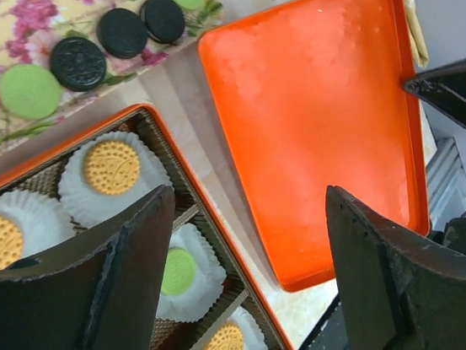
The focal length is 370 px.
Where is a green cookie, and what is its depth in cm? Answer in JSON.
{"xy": [30, 88], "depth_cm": 28.9}
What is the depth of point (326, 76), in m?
0.367
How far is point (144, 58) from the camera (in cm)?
36.1
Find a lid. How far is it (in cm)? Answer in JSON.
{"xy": [308, 65], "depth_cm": 35.9}
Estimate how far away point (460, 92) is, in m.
0.344
